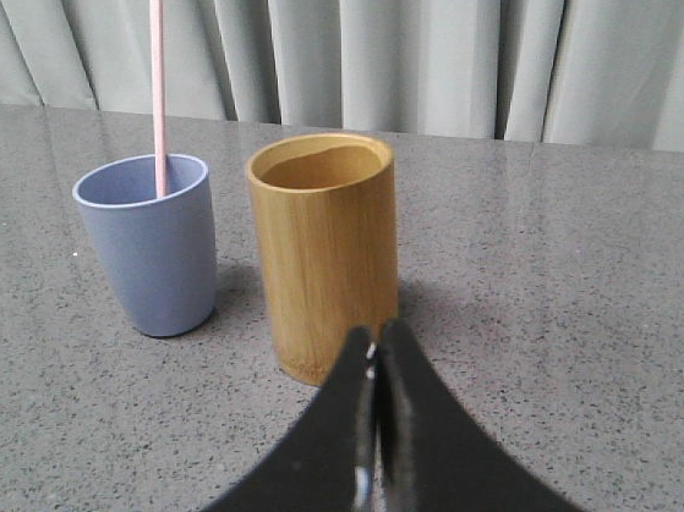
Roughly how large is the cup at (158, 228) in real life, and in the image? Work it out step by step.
Physical span ≈ 12.0 cm
Opposite edges: (131, 157), (197, 326)
Apparent span = sqrt((197 - 131)^2 + (326 - 157)^2) = 181 px
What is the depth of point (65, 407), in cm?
34.7
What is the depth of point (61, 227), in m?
0.54
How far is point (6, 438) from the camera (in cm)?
32.8
